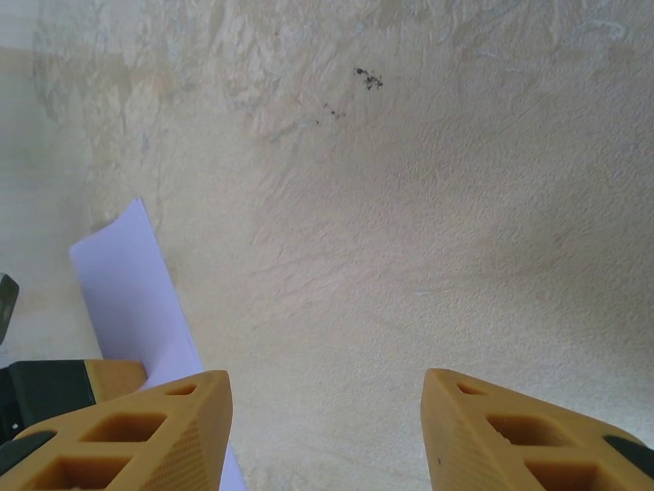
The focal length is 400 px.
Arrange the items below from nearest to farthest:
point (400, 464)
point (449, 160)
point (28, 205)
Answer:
point (449, 160)
point (400, 464)
point (28, 205)

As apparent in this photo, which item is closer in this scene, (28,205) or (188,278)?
(188,278)

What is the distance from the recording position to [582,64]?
0.093 m

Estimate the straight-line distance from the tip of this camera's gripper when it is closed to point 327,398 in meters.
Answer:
0.082

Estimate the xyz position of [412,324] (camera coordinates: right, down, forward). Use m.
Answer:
(0.030, 0.028, 0.136)

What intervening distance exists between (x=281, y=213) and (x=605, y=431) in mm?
129

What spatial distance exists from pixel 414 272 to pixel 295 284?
5.7cm

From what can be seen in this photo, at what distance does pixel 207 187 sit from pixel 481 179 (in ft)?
0.441

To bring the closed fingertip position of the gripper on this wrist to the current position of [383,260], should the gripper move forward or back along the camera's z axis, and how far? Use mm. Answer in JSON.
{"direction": "forward", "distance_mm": 45}

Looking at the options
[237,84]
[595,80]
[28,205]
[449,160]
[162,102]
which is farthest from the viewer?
[28,205]

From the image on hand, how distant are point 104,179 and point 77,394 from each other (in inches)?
5.53

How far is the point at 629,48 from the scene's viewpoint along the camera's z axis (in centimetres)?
8.8

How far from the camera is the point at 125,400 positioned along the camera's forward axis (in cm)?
7.5

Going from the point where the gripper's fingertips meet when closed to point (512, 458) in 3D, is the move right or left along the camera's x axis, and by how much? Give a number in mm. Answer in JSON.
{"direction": "right", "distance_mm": 26}

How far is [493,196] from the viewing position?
0.112 metres

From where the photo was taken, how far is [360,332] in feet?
0.496

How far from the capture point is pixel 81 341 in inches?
14.72

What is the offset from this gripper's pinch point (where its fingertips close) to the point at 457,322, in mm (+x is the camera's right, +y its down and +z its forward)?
(41, -9, 31)

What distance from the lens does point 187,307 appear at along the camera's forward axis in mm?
233

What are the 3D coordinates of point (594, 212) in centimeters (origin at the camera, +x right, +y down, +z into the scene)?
(6.5, -0.7, 9.7)

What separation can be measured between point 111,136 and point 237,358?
16.7 cm

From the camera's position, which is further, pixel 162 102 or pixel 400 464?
pixel 162 102

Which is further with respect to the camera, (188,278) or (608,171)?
(188,278)

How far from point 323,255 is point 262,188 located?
42 mm

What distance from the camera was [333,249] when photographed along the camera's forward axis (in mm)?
153

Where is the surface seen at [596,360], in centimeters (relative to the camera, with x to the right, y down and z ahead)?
(6.9, 3.0, 10.2)

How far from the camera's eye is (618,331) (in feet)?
0.320
